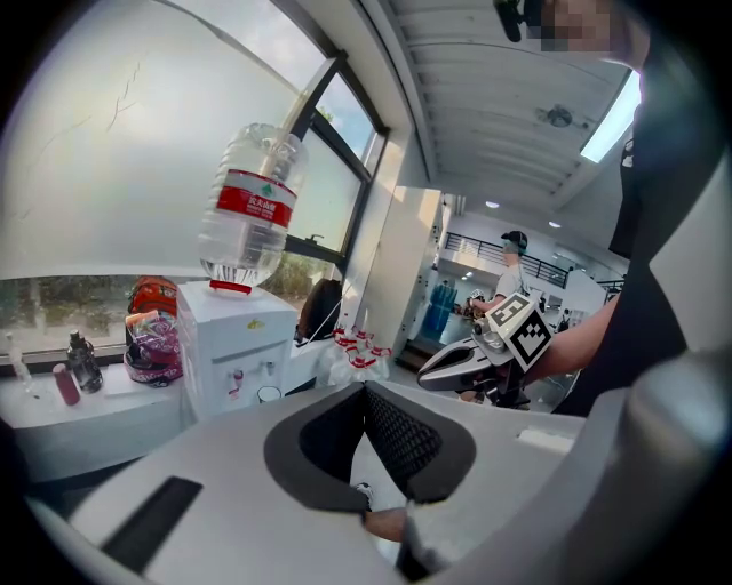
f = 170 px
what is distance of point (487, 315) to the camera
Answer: The distance from the camera to point (487, 315) comes out to 0.24 m.
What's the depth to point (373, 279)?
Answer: From the viewpoint of this photo, point (373, 279) is 1.57 m away.
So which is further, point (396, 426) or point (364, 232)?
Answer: Comparing point (364, 232) and point (396, 426), the more distant object is point (364, 232).
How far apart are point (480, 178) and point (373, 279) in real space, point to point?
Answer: The 3D distance between point (480, 178) and point (373, 279) comes to 2.58 m.
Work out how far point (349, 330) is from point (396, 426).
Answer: distance from point (349, 330) to point (396, 426) is roughly 1.48 m
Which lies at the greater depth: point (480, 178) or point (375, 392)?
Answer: Of point (480, 178) and point (375, 392), the one sitting further away is point (480, 178).
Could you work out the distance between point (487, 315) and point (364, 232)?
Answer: Point (364, 232) lies at a distance from point (487, 315) of about 1.51 m.
